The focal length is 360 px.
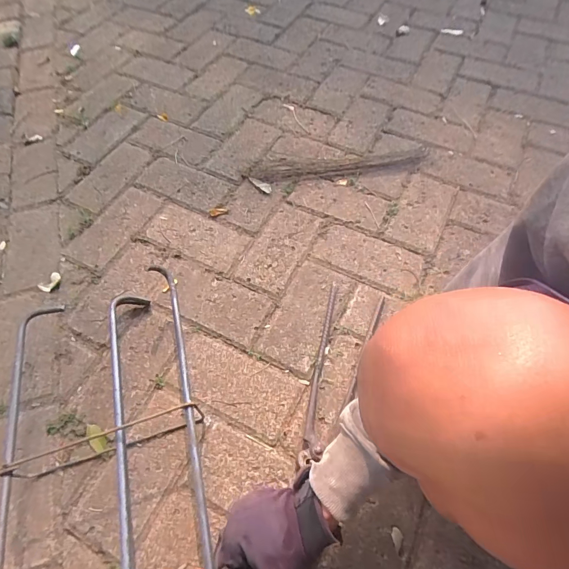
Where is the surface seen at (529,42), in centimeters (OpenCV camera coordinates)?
(72.5, -71.5, 106.2)

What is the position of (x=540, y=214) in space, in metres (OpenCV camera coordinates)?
(0.161, -0.044, 0.226)

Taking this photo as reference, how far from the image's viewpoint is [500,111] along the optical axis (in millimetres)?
899

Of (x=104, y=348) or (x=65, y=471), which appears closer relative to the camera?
(x=65, y=471)

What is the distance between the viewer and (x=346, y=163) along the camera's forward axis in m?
0.784

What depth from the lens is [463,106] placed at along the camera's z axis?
91.4cm

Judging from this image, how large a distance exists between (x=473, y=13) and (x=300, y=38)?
597mm

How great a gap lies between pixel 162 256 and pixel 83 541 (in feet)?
1.422

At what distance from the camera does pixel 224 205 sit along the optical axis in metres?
0.726

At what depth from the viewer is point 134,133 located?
82.1 centimetres

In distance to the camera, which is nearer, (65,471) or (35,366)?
(65,471)

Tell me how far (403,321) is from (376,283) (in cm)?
46.8

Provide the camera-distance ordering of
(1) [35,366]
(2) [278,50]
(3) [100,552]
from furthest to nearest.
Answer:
(2) [278,50] → (1) [35,366] → (3) [100,552]

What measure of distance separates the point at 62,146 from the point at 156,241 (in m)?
0.354

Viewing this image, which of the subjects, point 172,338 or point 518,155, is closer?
point 172,338

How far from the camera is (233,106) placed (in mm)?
869

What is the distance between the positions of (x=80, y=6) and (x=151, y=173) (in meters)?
0.734

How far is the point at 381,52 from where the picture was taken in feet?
3.424

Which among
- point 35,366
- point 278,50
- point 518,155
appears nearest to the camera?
point 35,366

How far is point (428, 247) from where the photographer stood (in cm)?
68.0

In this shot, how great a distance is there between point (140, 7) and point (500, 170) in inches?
42.90

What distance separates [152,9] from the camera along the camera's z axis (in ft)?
3.500

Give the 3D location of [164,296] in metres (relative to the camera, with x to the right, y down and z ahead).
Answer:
(-0.209, 0.022, 0.629)
